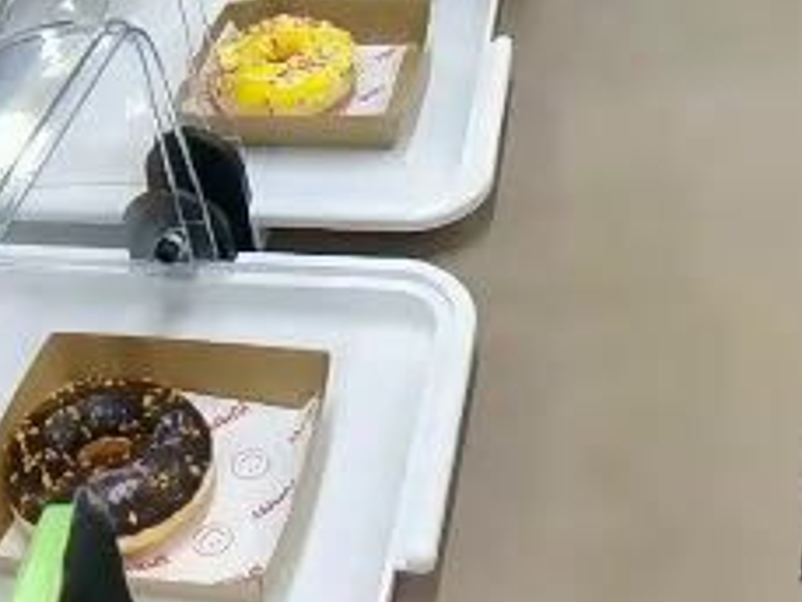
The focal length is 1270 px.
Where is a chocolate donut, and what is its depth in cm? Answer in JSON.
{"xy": [120, 439], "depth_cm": 54.3}
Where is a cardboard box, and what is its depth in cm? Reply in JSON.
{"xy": [285, 379], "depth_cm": 57.8}
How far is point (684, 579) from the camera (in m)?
0.482
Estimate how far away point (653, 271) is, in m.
0.638
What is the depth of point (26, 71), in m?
0.510
